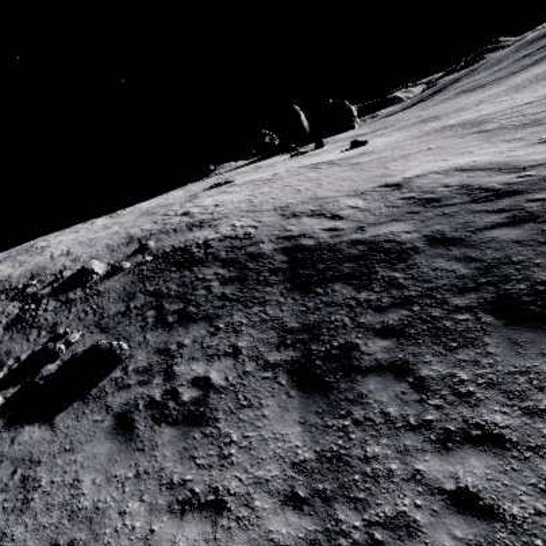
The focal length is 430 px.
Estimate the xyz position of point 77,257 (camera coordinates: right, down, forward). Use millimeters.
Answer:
(-10548, -784, 22989)

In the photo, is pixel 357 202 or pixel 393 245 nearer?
pixel 393 245

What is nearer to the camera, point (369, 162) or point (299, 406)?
point (299, 406)

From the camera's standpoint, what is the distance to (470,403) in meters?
6.62

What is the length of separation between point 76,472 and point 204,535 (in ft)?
12.1

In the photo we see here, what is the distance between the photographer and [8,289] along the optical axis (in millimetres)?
21279

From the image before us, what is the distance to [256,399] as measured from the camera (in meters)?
8.53

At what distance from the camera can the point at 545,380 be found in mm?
6523

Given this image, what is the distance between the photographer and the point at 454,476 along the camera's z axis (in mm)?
5575

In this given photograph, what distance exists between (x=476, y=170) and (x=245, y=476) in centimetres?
1414

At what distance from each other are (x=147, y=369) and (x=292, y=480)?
5.69 meters

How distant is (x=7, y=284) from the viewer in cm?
2235

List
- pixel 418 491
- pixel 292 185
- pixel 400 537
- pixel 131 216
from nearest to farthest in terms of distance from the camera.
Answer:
1. pixel 400 537
2. pixel 418 491
3. pixel 292 185
4. pixel 131 216

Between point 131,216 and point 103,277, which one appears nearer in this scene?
point 103,277

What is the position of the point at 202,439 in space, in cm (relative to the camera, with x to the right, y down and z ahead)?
(-136, 319, 797)

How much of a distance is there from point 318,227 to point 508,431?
11039 mm

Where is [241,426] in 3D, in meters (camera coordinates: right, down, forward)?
(-0.61, 2.92, 7.97)

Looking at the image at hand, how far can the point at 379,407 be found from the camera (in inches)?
285

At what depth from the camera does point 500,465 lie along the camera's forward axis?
5.49 meters

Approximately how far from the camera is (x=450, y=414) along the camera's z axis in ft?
21.5

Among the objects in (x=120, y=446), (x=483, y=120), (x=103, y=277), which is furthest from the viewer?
(x=483, y=120)

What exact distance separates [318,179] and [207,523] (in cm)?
2014

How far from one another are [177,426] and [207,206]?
1804 cm
